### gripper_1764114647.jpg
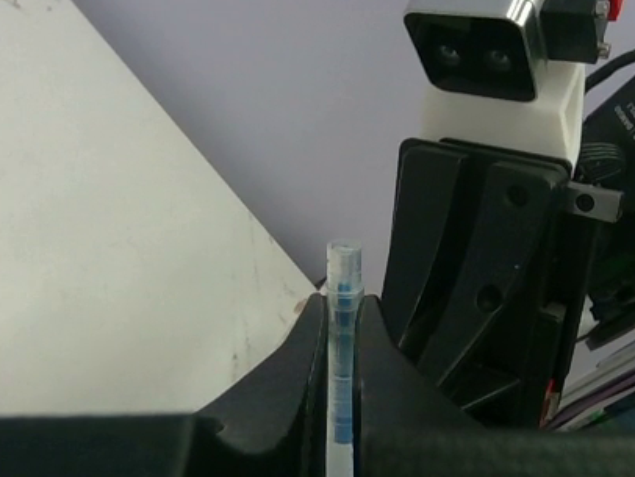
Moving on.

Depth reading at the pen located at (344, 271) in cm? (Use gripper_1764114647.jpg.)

14.1 cm

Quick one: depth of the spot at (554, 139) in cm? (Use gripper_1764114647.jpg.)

19.9 cm

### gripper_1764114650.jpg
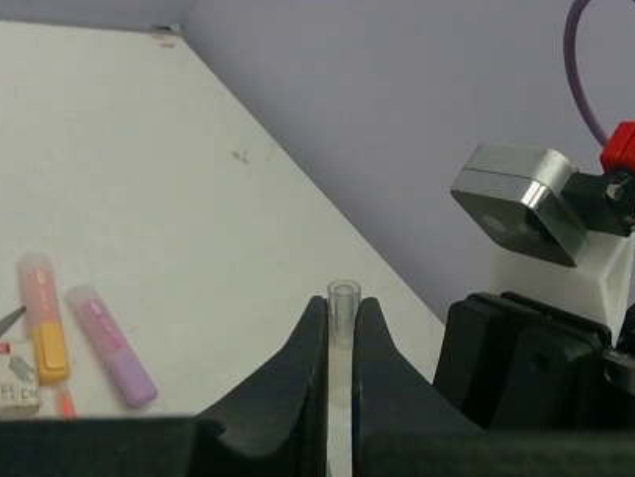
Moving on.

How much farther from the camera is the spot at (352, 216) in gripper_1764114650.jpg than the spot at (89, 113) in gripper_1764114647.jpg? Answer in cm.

29.0 cm

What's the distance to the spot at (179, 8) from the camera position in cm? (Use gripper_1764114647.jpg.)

73.3 cm

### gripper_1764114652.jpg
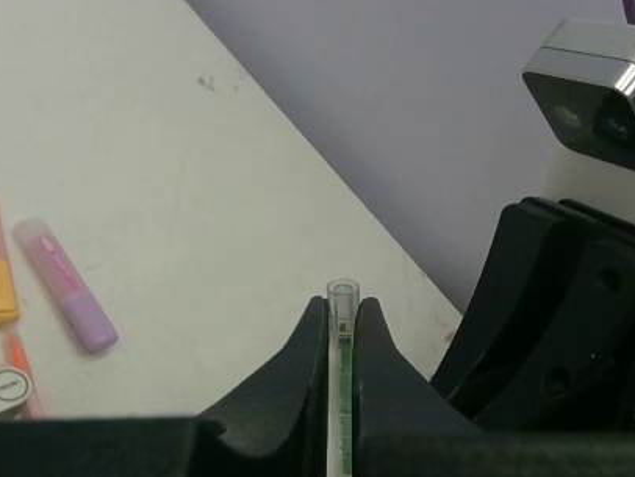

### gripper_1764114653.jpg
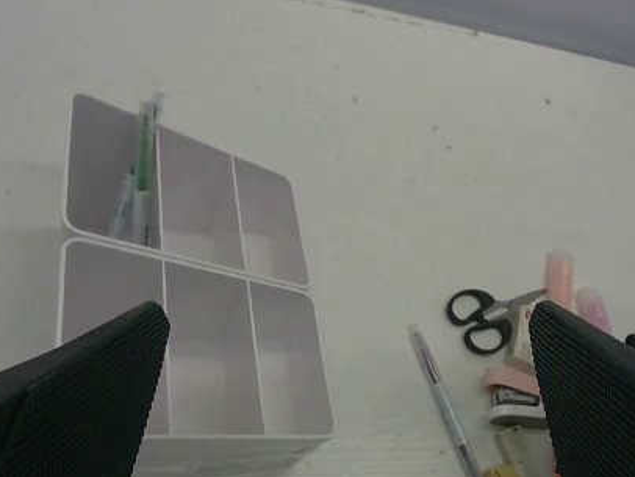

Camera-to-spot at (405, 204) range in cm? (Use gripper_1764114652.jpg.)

82.8 cm

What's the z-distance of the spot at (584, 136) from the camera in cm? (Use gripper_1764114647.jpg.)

25.4 cm

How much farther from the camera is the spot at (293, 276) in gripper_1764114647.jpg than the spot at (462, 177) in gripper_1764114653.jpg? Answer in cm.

12.7 cm

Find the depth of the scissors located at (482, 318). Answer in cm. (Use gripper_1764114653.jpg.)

51.1 cm

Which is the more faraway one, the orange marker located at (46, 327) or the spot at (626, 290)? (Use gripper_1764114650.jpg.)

The orange marker located at (46, 327)

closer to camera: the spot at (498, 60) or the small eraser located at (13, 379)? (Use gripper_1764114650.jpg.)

The small eraser located at (13, 379)

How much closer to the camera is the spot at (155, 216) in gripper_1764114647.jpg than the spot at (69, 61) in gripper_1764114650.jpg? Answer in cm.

15.5 cm

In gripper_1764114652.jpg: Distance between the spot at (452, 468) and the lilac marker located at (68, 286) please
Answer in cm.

46.5 cm

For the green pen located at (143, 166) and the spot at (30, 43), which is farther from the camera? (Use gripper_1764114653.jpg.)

The spot at (30, 43)

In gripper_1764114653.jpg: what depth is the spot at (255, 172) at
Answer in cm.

43.0 cm

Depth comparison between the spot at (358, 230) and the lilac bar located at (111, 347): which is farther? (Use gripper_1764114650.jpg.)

The spot at (358, 230)

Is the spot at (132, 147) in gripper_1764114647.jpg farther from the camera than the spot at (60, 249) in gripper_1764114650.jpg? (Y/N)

Y

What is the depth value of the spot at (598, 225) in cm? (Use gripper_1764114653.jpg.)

62.6 cm

